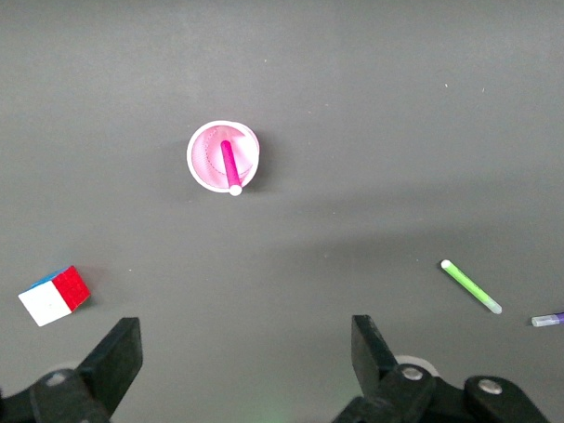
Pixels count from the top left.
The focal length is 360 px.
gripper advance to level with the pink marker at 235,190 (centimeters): 28.6
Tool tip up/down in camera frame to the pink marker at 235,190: up
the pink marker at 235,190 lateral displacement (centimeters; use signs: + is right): -3.3
